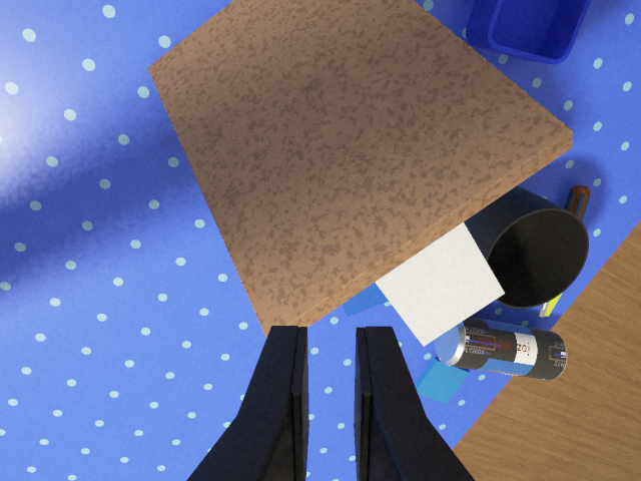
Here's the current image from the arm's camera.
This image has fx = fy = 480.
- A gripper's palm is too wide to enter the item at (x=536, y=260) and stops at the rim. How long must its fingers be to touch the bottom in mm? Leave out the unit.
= 72
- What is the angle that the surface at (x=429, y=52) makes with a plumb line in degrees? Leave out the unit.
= 29
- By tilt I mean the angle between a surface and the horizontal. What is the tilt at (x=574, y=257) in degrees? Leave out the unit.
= 89
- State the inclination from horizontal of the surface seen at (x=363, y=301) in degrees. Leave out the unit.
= 0
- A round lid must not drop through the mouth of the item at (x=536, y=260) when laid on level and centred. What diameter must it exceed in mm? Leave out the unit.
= 91
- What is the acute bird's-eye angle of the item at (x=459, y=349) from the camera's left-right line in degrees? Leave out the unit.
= 17
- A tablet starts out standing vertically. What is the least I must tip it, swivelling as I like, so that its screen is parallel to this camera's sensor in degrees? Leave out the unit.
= 63
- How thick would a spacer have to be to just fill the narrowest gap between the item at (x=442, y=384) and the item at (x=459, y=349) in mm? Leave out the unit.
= 19
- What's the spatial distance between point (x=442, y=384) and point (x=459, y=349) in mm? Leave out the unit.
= 95
